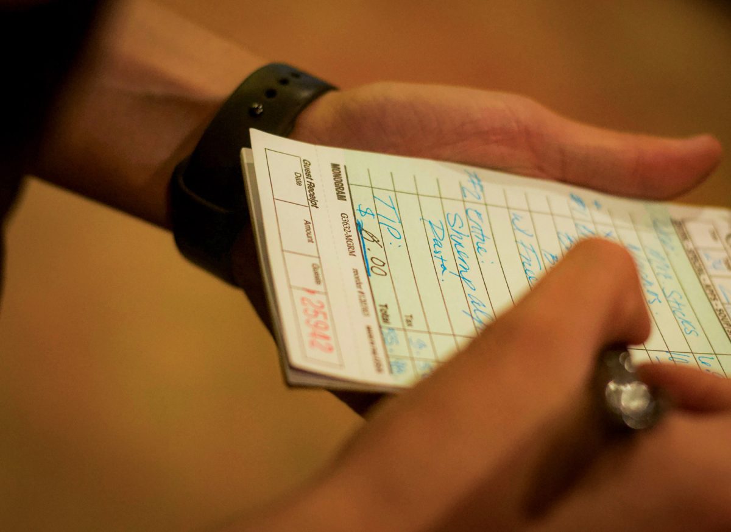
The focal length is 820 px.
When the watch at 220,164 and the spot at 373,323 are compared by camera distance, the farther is the watch at 220,164.
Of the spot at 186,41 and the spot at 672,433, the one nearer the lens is the spot at 672,433.
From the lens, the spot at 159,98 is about 30.8 cm away.
